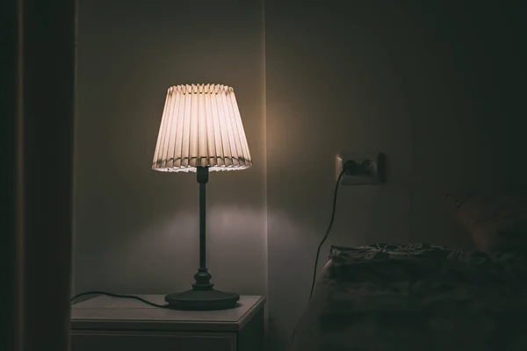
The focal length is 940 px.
Tell me how far into the scene the lamp base sits, measured from the camera. No need to be exact. Reply in plain English.
From where the picture was taken, the lamp base is about 6 feet away.
Tell me how far into the scene the table lamp sits, measured from the camera. No need to be exact. Reply in plain English.
From where the picture was taken, the table lamp is about 6 feet away.
Tell me how far into the scene the power cord at (345, 169) sits, measured from the camera. No need to be exact. Reply in plain English.
From where the picture was taken, the power cord at (345, 169) is about 7 feet away.
Tell me how far into the scene the lamp stem sits, measured from the camera. No need to be exact. Reply in plain English.
From where the picture was taken, the lamp stem is about 7 feet away.
